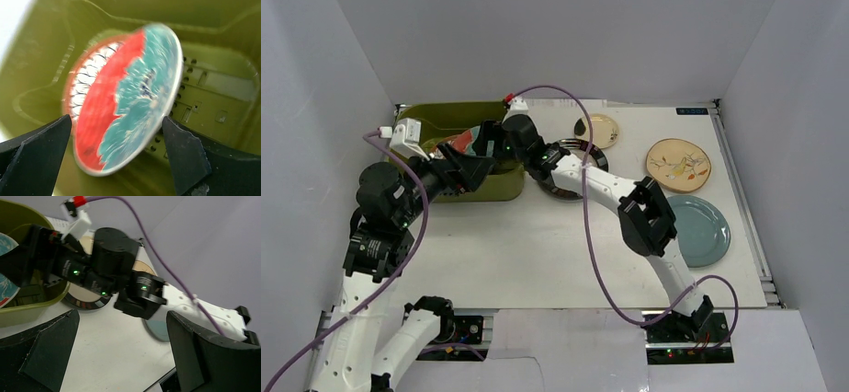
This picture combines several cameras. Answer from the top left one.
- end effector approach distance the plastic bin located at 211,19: 14.0 cm
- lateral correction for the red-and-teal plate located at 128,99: Right by 1.2 cm
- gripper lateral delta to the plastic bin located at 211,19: Right by 11.9 cm
